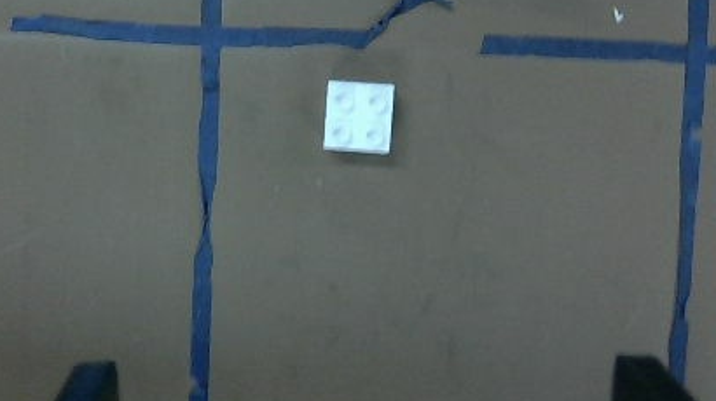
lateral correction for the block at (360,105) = right
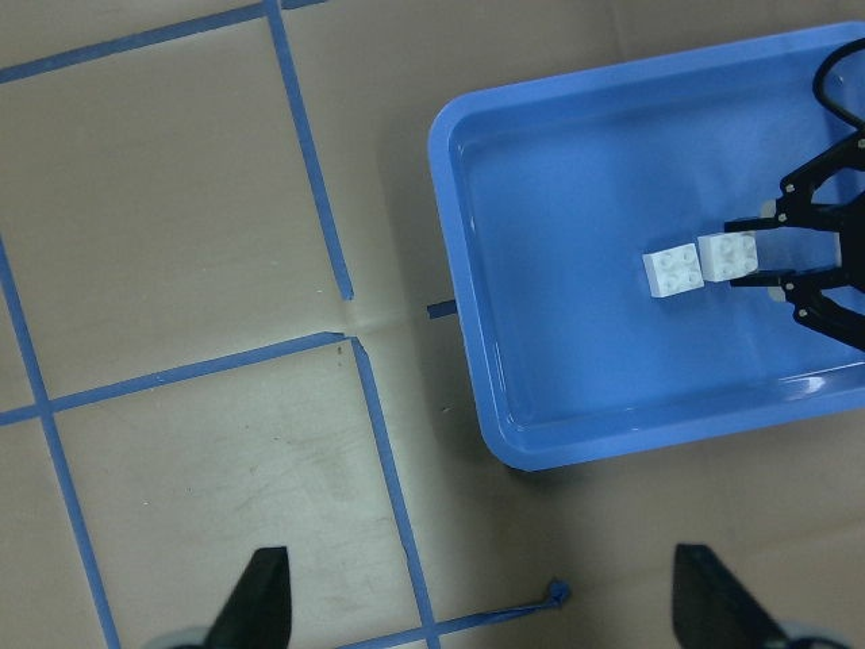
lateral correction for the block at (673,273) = right
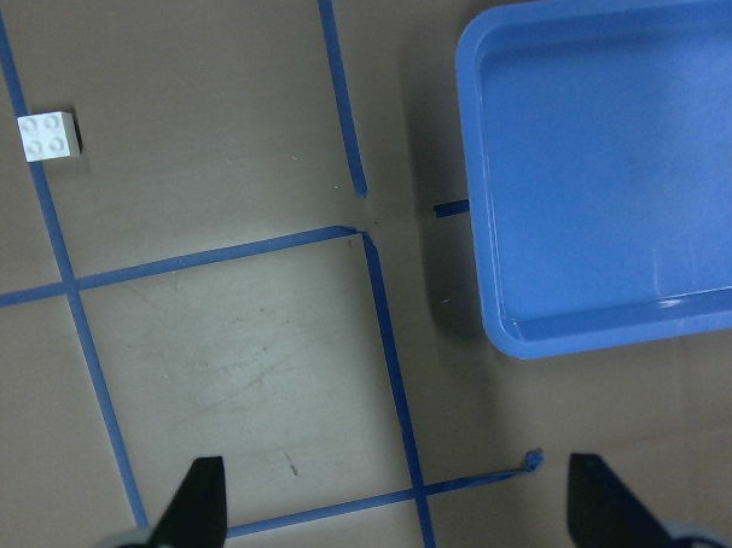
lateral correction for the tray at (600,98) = right
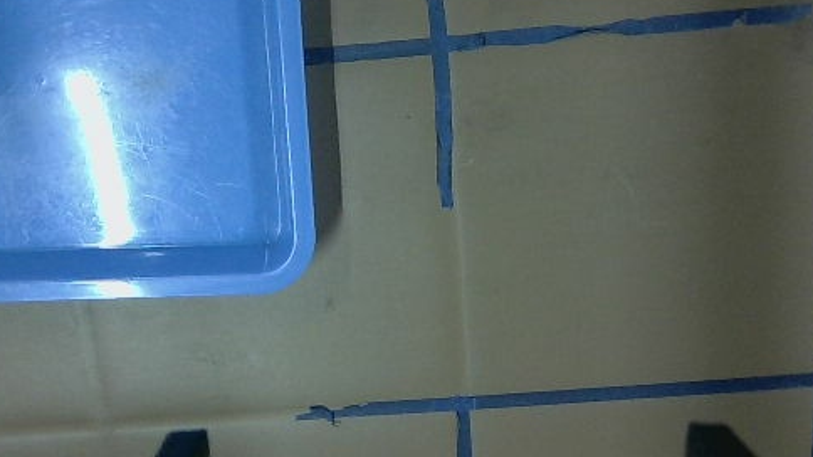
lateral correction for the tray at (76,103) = left
